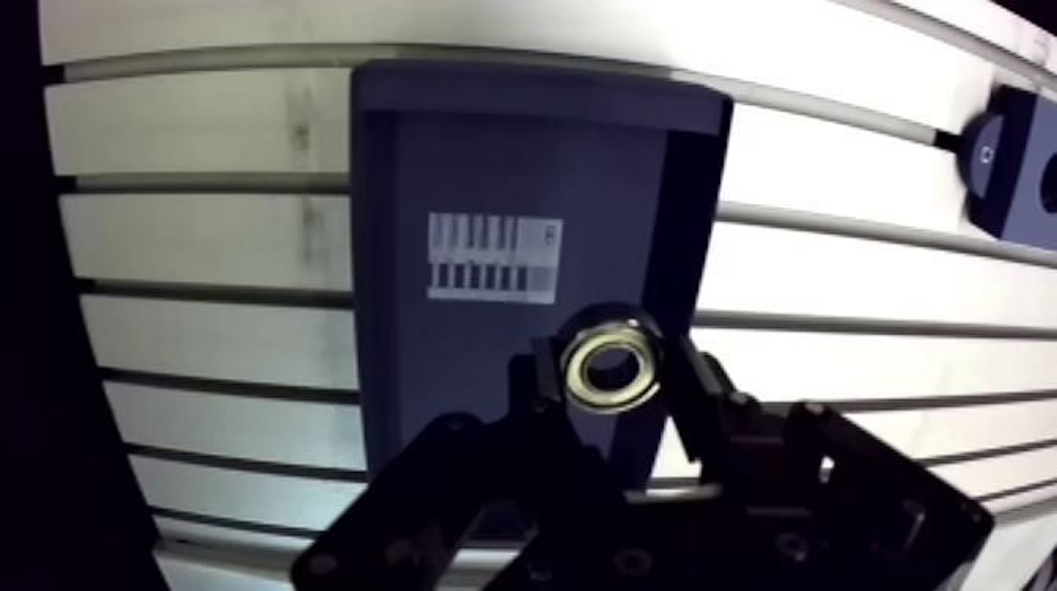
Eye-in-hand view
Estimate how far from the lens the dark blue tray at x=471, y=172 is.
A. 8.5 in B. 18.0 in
A
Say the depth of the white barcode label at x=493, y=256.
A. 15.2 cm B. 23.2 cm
B
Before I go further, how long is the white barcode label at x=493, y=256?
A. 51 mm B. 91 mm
A
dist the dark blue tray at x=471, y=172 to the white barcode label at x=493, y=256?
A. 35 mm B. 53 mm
A
